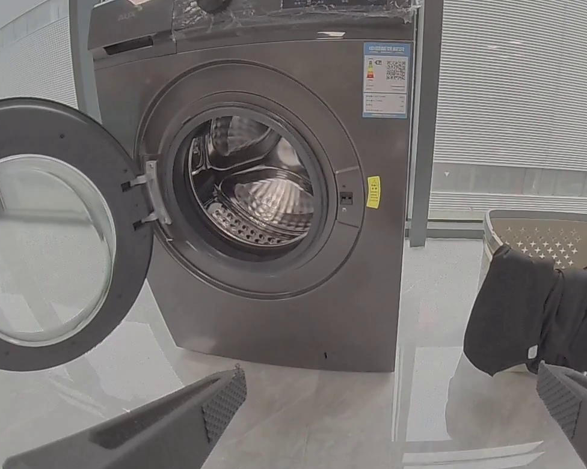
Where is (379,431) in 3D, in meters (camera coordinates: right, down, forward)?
(0.159, 0.423, 0.586)

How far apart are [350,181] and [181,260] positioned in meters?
0.414

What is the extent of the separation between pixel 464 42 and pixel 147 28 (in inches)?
41.51

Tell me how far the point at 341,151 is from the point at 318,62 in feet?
0.462

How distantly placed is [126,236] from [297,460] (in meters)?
0.541

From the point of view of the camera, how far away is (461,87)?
100.0cm

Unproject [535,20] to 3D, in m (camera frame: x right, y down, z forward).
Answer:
(0.866, -0.834, 0.784)

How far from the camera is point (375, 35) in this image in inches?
14.78

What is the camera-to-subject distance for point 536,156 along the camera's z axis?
102.6cm

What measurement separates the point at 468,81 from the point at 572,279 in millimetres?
892

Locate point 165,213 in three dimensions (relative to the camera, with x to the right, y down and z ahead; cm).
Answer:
(-26.4, -4.0, 64.6)

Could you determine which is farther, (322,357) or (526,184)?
(526,184)

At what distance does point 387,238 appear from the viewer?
20.49 inches

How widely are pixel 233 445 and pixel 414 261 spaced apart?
0.858 meters

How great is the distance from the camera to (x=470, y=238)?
119.8cm

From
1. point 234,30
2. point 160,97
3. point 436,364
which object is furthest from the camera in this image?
point 436,364

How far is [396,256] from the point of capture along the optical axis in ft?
1.750

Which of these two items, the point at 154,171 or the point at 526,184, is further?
the point at 526,184

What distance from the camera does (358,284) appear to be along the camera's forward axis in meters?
0.584

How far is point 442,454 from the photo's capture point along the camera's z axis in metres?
0.505

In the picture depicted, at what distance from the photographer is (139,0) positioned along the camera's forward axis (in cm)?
44.9

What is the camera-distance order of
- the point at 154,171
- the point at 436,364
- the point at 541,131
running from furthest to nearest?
the point at 541,131 → the point at 436,364 → the point at 154,171

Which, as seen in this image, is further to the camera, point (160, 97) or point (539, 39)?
point (539, 39)
